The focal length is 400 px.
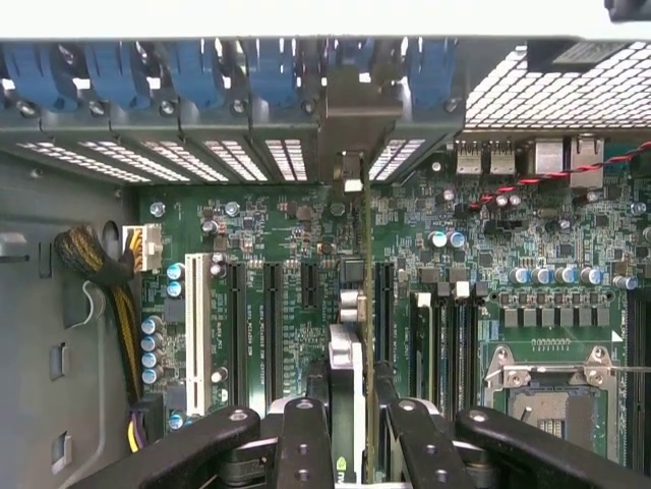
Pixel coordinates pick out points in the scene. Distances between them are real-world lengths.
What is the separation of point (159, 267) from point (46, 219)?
6.9 cm

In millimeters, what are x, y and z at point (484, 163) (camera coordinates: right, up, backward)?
(85, 46, -213)

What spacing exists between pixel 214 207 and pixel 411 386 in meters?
0.15

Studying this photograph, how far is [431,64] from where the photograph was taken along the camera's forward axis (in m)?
0.10

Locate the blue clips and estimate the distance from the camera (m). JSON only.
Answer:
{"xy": [270, 72], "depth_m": 0.102}

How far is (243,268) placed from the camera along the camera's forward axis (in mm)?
220

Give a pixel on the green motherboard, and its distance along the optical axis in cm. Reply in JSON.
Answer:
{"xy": [488, 235], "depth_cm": 22.5}

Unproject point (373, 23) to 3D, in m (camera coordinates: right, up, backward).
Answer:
(0.009, 0.042, -0.073)

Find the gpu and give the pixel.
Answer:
(351, 351)

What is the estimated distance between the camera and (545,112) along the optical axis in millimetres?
166

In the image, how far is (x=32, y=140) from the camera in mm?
122

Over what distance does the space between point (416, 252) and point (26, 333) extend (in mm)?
182

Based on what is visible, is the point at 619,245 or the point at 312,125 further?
the point at 619,245

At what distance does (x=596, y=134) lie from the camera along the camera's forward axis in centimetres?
19.4

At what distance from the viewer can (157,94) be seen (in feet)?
0.37

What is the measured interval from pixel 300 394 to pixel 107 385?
10.0cm

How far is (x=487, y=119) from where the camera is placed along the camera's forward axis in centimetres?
17.7

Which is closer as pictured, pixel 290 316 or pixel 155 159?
pixel 155 159

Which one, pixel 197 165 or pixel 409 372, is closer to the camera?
pixel 197 165

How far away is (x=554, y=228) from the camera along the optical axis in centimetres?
22.3
